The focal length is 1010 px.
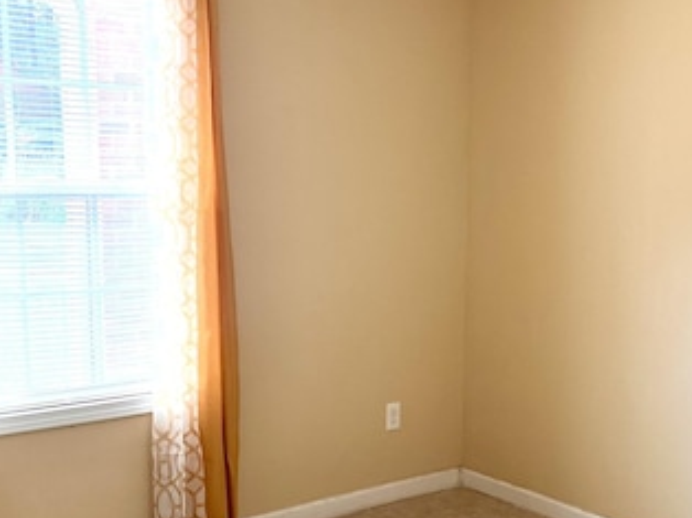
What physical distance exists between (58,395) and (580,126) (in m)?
2.17

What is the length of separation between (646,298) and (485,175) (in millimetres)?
990

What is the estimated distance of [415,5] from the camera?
13.8 ft

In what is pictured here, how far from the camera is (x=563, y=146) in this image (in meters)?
3.99

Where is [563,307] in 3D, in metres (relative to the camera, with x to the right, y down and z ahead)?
(0.88, 0.20, 4.01)

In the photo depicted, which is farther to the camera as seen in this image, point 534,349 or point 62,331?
point 534,349

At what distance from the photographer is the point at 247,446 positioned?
12.6 ft

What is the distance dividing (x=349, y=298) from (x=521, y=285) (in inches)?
28.9

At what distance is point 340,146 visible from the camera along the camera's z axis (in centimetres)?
402

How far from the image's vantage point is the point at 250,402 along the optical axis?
386 cm

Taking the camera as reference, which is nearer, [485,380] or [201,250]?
[201,250]

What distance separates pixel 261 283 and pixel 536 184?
1.20 metres

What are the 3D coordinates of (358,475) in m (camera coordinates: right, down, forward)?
(0.05, 0.91, 4.19)

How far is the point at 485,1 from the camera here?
4.31 m

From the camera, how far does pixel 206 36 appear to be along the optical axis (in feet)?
11.6

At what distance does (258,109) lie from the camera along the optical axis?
3.79 metres

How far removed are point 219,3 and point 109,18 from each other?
0.42 meters

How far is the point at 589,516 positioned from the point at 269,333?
146cm

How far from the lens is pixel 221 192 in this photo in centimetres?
357

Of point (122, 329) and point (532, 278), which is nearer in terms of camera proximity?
point (122, 329)

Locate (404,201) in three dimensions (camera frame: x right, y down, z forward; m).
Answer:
(0.25, -0.24, 4.23)
